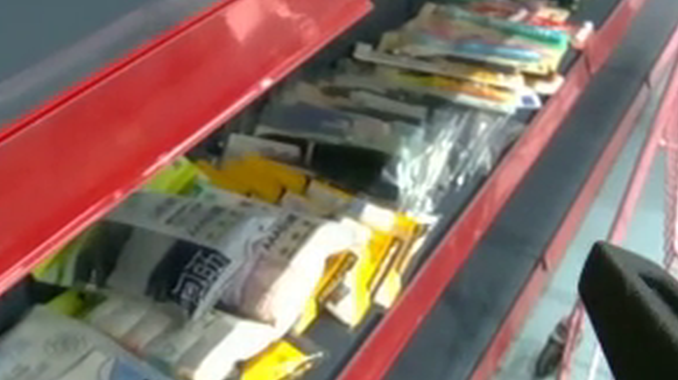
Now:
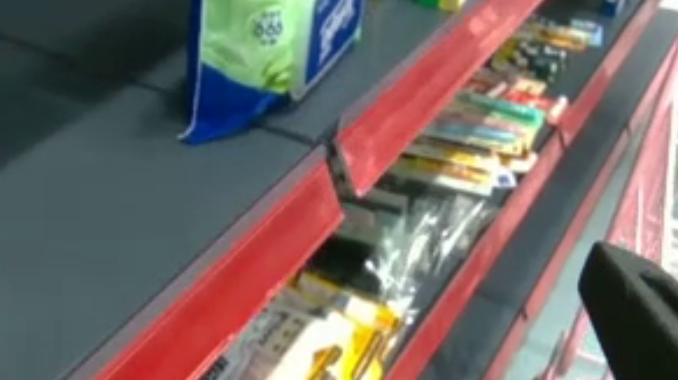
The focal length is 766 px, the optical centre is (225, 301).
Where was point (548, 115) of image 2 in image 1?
[573, 39]
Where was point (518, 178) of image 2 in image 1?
[543, 100]
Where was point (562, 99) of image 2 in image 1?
[588, 24]
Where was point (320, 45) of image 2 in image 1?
out of view
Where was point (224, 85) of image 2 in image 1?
out of view
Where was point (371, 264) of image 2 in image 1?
[388, 173]
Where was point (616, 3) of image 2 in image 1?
out of view
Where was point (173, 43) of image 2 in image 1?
out of view
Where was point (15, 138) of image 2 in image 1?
out of view
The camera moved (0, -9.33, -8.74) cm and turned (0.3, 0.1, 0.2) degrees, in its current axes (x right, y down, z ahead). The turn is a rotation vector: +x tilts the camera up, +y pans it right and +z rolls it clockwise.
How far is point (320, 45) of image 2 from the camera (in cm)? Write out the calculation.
Same point in image 1: out of view, so can't triangulate
Estimated depth: about 45.7 cm
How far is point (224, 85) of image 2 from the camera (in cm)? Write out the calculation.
Same point in image 1: out of view, so can't triangulate
Estimated depth: about 44.0 cm
